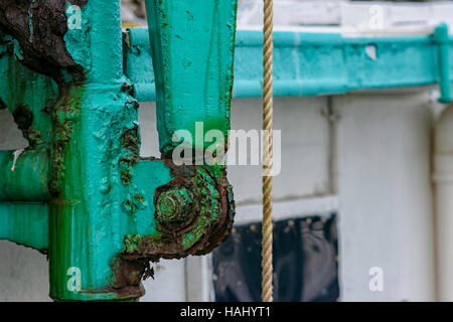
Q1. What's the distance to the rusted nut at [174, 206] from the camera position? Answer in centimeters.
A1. ~115.0 centimeters.

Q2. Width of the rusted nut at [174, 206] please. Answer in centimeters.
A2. ~3.8 centimeters.

